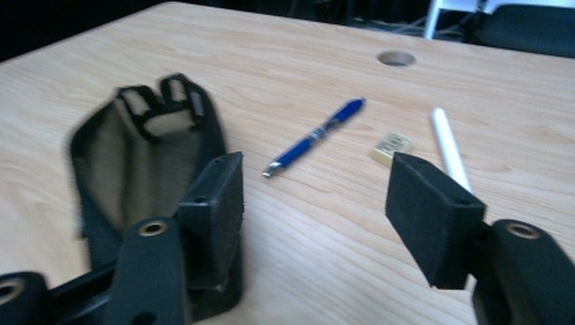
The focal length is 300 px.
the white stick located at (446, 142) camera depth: 25.9 cm
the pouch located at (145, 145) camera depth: 29.2 cm
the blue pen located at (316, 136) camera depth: 27.3 cm
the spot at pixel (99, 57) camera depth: 46.7 cm
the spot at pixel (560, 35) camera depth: 80.1 cm
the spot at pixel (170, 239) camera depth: 6.4 cm
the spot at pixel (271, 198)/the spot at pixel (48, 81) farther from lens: The spot at pixel (48, 81)
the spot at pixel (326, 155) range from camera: 26.8 cm
